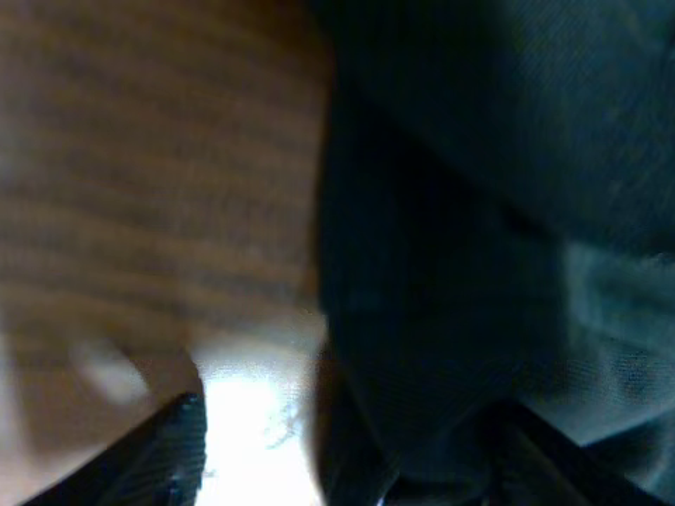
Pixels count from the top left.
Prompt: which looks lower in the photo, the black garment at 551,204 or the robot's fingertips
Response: In the photo, the robot's fingertips appear lower than the black garment at 551,204.

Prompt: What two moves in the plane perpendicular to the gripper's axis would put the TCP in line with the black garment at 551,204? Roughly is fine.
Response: The gripper should go 0.05 m right and 0.04 m up.

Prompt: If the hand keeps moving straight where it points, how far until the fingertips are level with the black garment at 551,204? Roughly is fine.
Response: The black garment at 551,204: 0.03 m.

